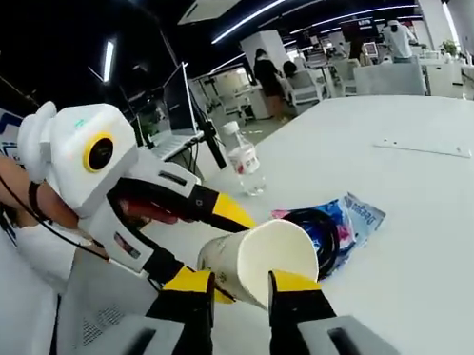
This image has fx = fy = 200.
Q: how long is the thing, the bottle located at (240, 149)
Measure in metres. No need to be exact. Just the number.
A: 0.17
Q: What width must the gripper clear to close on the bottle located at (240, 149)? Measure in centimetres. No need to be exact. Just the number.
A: 6
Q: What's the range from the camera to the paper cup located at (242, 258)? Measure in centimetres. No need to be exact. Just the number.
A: 10
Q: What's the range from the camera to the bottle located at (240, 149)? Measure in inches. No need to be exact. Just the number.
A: 16
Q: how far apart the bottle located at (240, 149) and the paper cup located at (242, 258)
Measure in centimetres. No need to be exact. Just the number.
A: 33
